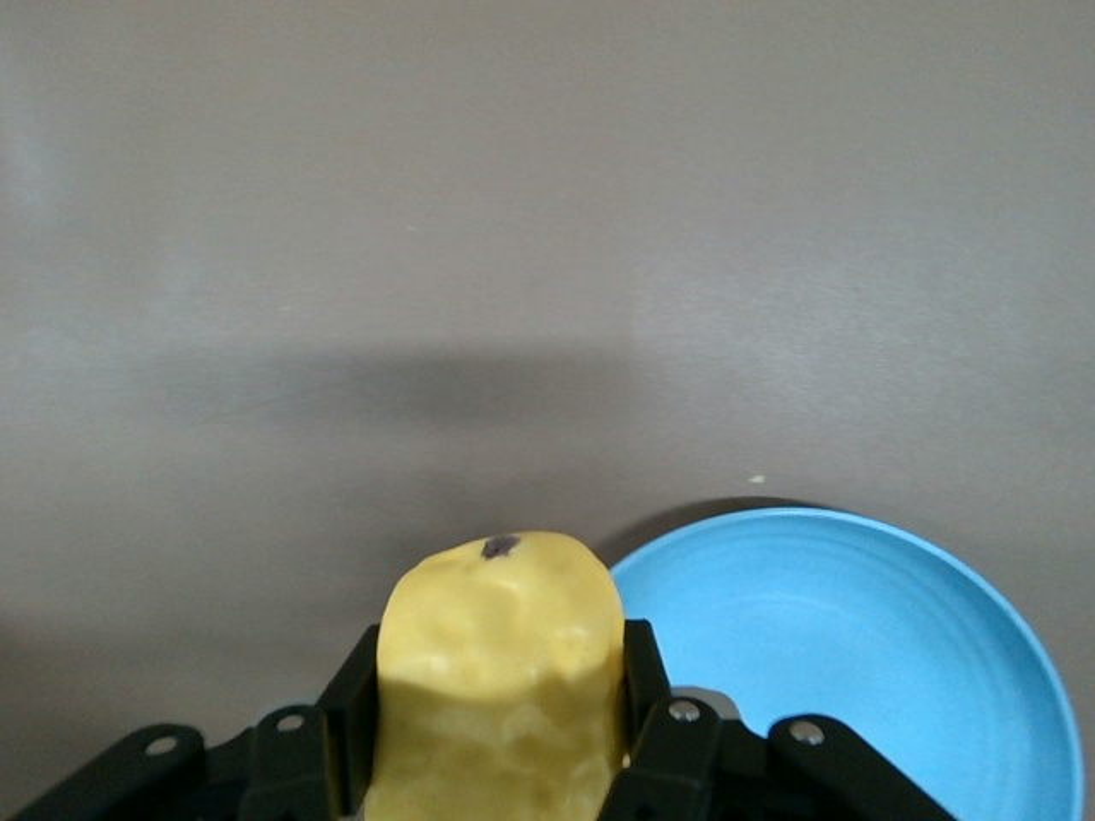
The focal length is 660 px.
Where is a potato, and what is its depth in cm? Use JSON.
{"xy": [500, 676], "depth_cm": 12.3}
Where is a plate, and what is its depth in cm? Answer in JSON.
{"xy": [839, 657], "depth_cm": 25.6}
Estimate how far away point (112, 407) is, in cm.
30.0
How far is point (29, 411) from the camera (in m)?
0.31
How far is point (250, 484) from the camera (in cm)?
29.3
